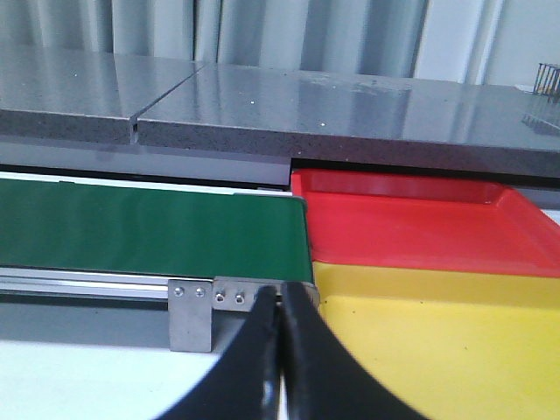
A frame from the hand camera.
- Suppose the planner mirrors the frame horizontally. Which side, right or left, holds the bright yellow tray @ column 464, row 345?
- Left
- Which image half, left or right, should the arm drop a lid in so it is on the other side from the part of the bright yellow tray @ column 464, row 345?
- Left
